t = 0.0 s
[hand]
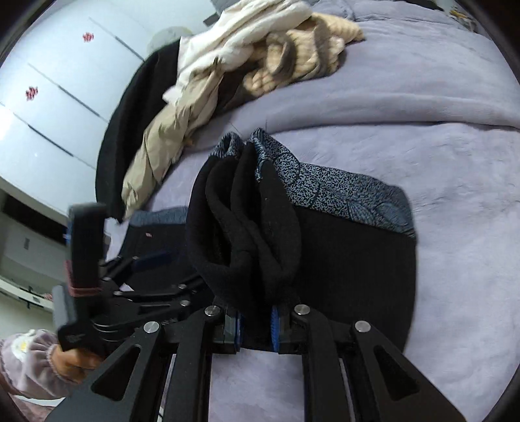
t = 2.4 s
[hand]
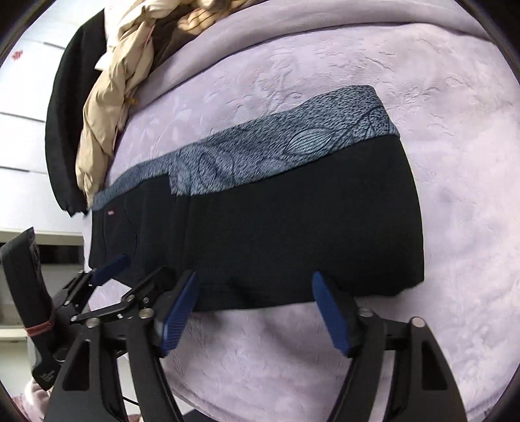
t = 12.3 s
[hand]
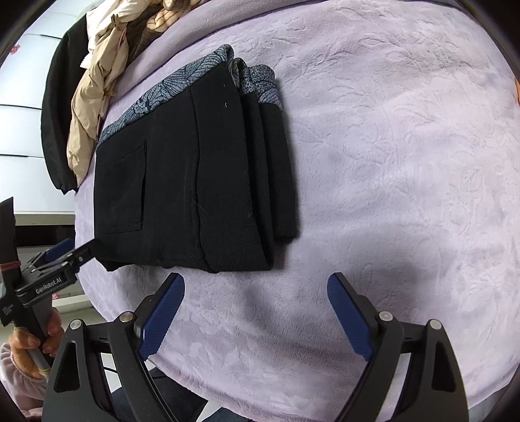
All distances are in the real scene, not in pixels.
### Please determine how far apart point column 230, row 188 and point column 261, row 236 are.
38 millimetres

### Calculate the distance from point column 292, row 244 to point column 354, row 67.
175 millimetres

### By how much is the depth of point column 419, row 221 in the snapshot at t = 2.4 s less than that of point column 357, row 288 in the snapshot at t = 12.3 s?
24 millimetres

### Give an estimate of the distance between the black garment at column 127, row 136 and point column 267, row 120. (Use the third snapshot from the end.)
372 millimetres

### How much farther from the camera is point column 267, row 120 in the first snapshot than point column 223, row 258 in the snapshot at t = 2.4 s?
181 millimetres

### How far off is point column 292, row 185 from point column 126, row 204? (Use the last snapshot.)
176 millimetres

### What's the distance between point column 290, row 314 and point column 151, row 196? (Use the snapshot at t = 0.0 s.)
539 millimetres

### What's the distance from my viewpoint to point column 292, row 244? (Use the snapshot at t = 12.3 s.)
155 millimetres

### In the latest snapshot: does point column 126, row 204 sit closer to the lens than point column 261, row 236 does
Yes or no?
No

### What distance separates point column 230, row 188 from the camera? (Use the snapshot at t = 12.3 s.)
130 millimetres

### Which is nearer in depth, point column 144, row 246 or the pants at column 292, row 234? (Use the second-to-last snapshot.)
The pants at column 292, row 234

